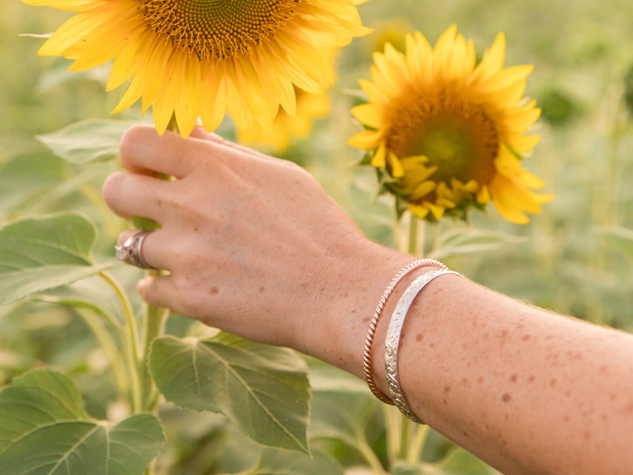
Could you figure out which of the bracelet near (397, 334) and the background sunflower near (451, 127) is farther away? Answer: The background sunflower
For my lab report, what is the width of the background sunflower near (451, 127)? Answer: 0.11 metres
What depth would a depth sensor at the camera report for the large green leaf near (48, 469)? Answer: 0.47 metres
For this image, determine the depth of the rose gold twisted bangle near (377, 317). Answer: 0.45 metres
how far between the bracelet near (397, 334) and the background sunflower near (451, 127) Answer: 0.15 metres
